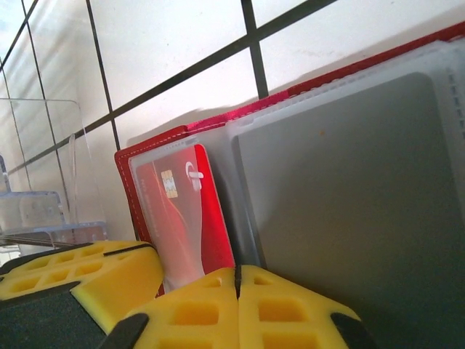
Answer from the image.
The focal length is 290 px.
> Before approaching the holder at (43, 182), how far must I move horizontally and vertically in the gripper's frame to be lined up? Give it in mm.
Left 174 millimetres, then down 47 millimetres.
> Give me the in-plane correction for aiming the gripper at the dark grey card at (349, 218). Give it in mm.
Right 27 millimetres, then up 32 millimetres.
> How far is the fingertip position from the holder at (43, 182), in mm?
243 millimetres.
